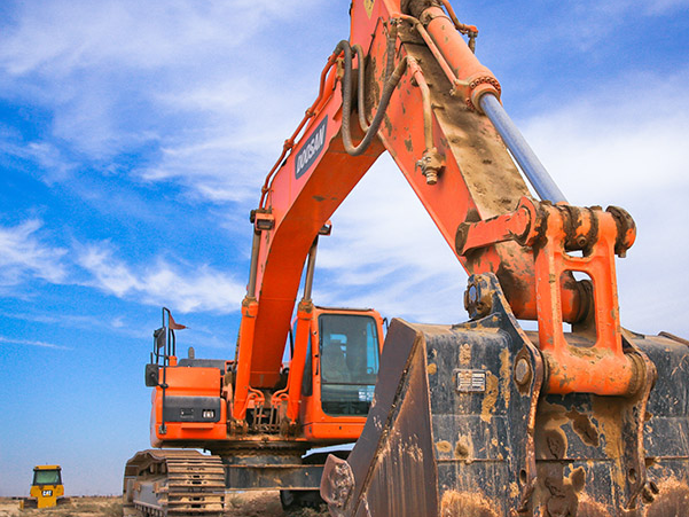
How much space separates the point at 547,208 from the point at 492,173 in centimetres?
97

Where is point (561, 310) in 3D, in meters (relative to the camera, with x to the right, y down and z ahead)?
(0.99, 0.24, 3.38)

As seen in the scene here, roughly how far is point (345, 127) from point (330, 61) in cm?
106

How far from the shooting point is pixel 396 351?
3575mm

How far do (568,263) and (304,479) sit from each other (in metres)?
6.39

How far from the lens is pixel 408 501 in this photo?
3355 millimetres

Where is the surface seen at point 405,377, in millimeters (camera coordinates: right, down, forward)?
(284, 556, 3482)

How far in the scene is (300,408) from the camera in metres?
9.28

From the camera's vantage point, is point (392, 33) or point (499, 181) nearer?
point (499, 181)

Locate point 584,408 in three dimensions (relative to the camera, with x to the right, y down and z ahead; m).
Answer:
(1.12, 0.70, 3.44)

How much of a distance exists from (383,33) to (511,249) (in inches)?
96.2

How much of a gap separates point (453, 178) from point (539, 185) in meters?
0.62

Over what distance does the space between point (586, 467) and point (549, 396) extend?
0.36 m

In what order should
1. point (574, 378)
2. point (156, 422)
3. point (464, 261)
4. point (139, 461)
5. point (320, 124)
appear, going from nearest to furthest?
point (574, 378)
point (464, 261)
point (320, 124)
point (156, 422)
point (139, 461)

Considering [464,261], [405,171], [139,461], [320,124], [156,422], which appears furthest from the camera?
[139,461]

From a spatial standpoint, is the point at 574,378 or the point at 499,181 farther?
the point at 499,181

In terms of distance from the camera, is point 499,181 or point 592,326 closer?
point 592,326

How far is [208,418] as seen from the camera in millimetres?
8935

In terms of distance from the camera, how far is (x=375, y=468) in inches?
143

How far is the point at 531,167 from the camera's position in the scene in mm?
4010

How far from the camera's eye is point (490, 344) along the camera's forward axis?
3.41 m

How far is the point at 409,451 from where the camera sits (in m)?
3.40

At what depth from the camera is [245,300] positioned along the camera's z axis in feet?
29.4
